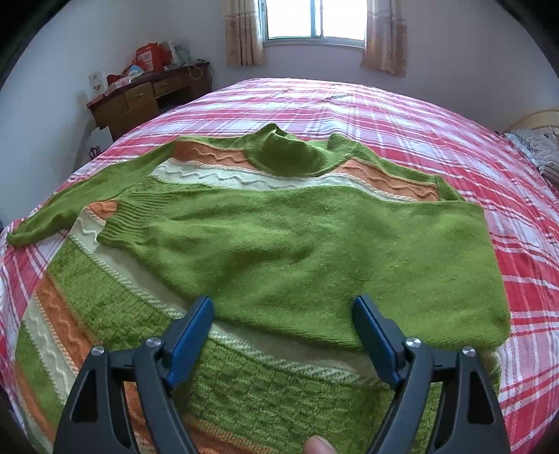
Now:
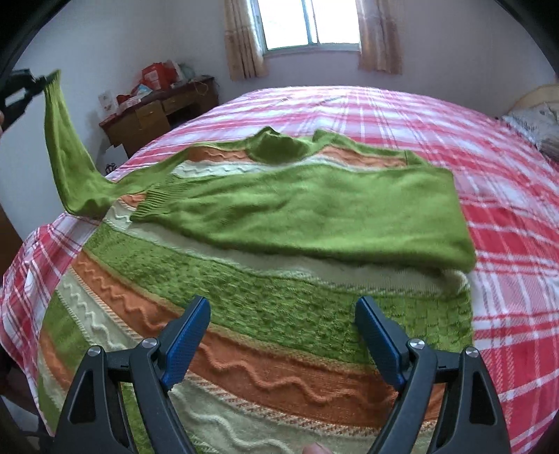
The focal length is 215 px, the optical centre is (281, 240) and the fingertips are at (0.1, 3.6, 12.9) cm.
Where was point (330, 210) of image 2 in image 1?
[364, 269]
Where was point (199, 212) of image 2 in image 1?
[184, 251]
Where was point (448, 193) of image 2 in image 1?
[487, 245]
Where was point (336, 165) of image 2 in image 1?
[364, 189]
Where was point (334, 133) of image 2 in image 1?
[354, 142]
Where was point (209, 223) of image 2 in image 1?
[199, 275]
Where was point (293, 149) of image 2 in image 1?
[307, 158]
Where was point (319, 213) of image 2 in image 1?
[352, 276]
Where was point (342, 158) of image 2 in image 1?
[368, 178]
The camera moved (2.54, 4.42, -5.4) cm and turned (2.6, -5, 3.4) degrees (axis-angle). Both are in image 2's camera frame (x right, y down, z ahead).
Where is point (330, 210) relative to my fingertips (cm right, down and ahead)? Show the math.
Match in image 1: (364, 269)
Lens distortion: small
With the camera's turn undone = (364, 269) rotated by (-2.6, 5, -3.4) degrees = (389, 275)
Parallax in y = 275 - 210 = 65 px
Pixels from centre = 275 - 240 = 35 px
Depth = (focal length × move down - pixels from centre × move ahead) / parallax = (215 × 4.42 - 35 × (-5.4)) / 65 = (950.3 - (-189)) / 65 = 1139.3 / 65 = 17.5 cm
Right of the camera = (x - centre x) × depth / focal length = (330 - 281) × 17.5 / 215 = 4.0 cm
Down from the camera = (y - centre y) × depth / focal length = (210 - 240) × 17.5 / 215 = -2.4 cm
Offset = (right, down, depth) - fingertips = (4.0, -2.4, 17.5) - (0.1, 3.6, 12.9) = (3.9, -6.0, 4.6) cm
Between the fingers? no
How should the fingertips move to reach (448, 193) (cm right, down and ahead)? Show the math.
Match in image 1: (487, 245)
Lens distortion: too large to triangulate
Depth by eye ≈ 16.2 cm
Right of the camera ≈ 16.6 cm
Down from the camera ≈ -4.6 cm
Offset = (right, down, depth) - fingertips = (16.6, -4.6, 16.2) - (0.1, 3.6, 12.9) = (16.5, -8.2, 3.3) cm
Between the fingers? no
